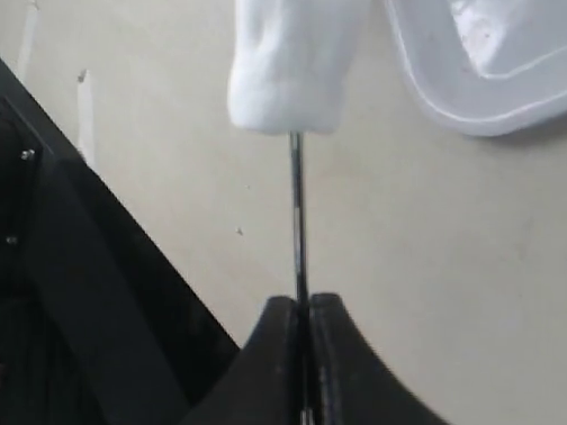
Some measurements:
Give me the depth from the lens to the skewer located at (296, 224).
24.4 centimetres.

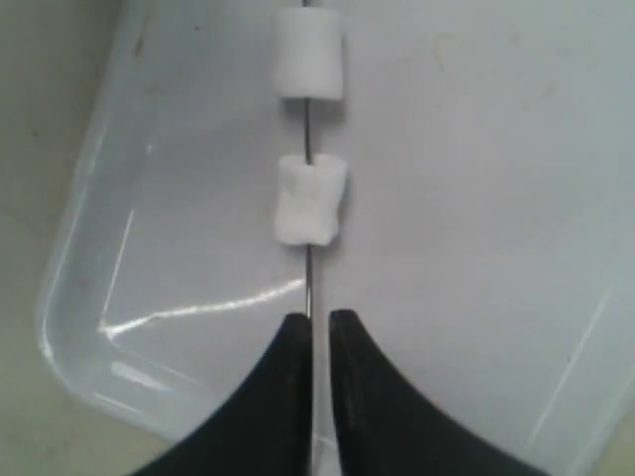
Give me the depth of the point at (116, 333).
17.8 centimetres.

